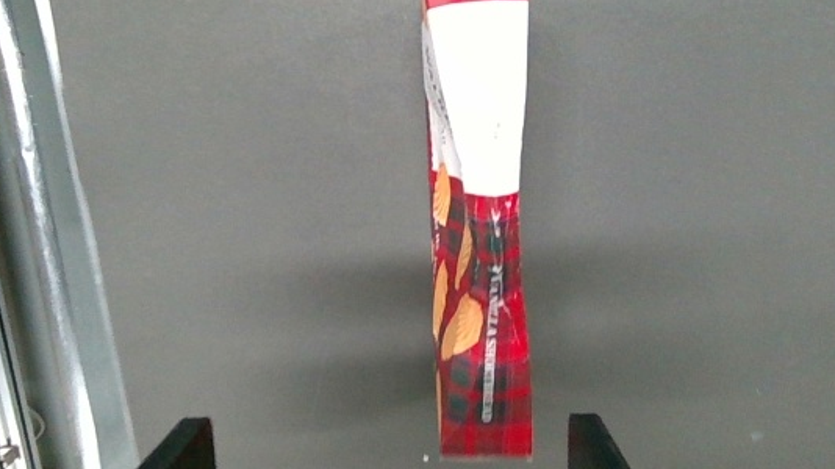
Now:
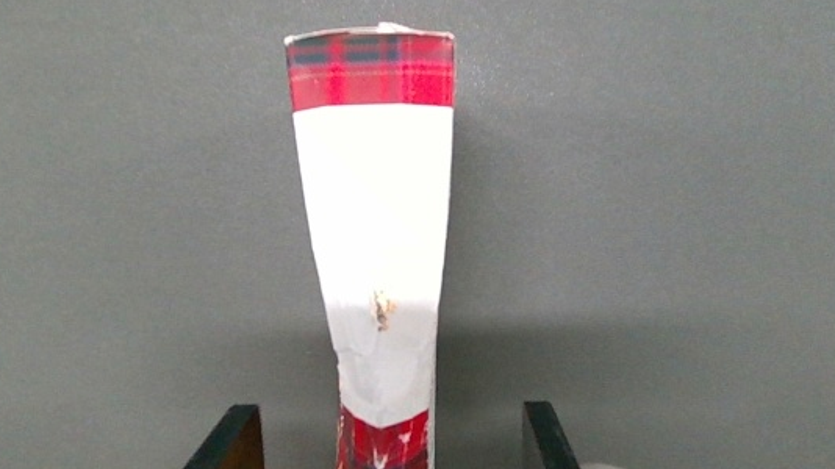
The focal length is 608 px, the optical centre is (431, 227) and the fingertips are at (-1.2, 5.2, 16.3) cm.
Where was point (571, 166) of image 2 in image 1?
[595, 45]
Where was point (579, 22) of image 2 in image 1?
out of view
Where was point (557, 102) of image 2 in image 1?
out of view
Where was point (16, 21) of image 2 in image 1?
out of view
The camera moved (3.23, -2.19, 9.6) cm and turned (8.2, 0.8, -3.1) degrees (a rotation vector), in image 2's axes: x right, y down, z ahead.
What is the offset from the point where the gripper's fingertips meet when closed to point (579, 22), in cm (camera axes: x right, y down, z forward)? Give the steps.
Same point in image 1: out of view, so can't triangulate
Estimated depth ≈ 24.3 cm
Right of the camera = (x − centre x) × depth ÷ focal length = (579 − 431) × 24.3 ÷ 608 = 5.9 cm
Down from the camera = (y − centre y) × depth ÷ focal length = (22 − 227) × 24.3 ÷ 608 = -8.2 cm
From the fingertips = (right, down, depth) − fingertips = (5.9, -8.2, 24.3) − (-1.2, 5.2, 16.3) = (7.1, -13.4, 8.0) cm
If I closed now, would that point be between the fingertips? no
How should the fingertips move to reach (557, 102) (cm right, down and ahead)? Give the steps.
Same point in image 1: out of view, so can't triangulate
Estimated depth ≈ 24.5 cm
Right of the camera = (x − centre x) × depth ÷ focal length = (557 − 431) × 24.5 ÷ 608 = 5.1 cm
Down from the camera = (y − centre y) × depth ÷ focal length = (102 − 227) × 24.5 ÷ 608 = -5.0 cm
From the fingertips = (right, down, depth) − fingertips = (5.1, -5.0, 24.5) − (-1.2, 5.2, 16.3) = (6.3, -10.2, 8.2) cm
If I closed now, would that point be between the fingertips? no
